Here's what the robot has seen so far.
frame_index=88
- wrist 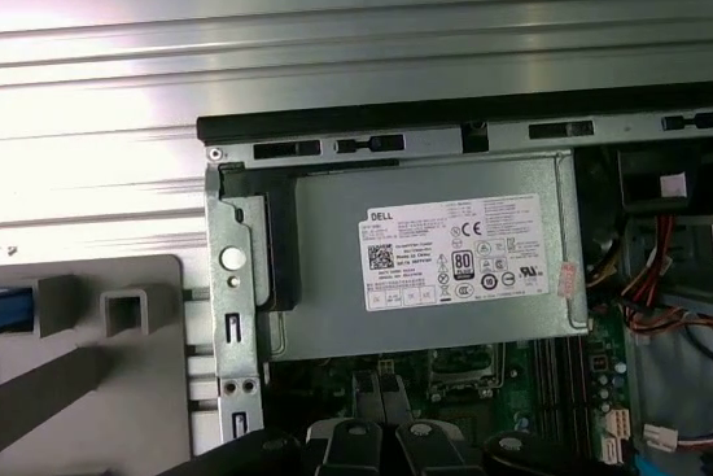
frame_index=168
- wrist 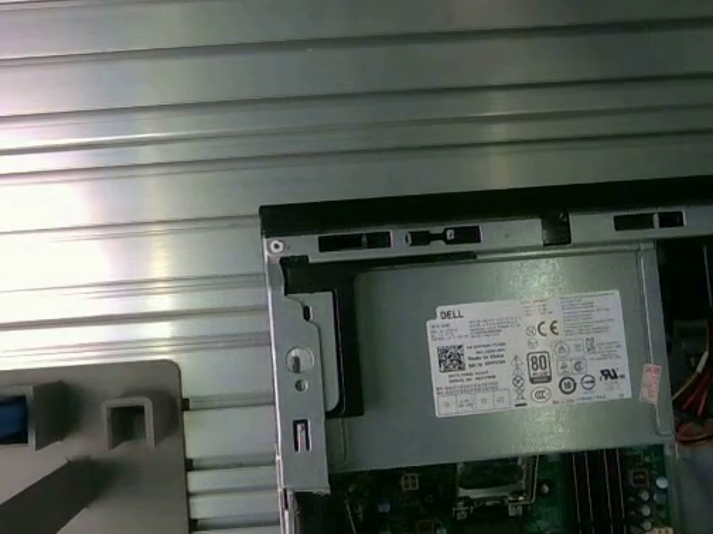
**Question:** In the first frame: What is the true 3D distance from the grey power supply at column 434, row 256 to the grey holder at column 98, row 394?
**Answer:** About 28.2 centimetres

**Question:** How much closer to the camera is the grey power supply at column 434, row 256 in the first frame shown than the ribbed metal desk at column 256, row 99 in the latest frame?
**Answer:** 16.7 centimetres

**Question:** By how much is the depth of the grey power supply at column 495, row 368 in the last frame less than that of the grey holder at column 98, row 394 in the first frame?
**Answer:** 14.5 centimetres

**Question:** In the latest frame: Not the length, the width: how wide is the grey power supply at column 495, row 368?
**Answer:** About 9.1 centimetres

